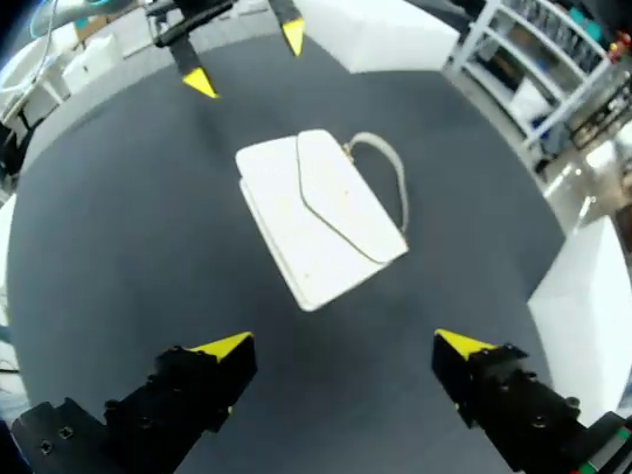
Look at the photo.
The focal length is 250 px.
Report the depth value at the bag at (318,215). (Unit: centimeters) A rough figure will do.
I'd say 26 centimeters.

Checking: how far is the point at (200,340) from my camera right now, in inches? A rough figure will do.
I'd say 10 inches.

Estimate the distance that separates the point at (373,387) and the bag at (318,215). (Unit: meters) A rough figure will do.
Around 0.21 meters, point to point.

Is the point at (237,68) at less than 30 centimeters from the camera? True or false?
false

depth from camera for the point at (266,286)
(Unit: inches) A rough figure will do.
It's roughly 11 inches from the lens.

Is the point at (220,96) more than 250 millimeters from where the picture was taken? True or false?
true

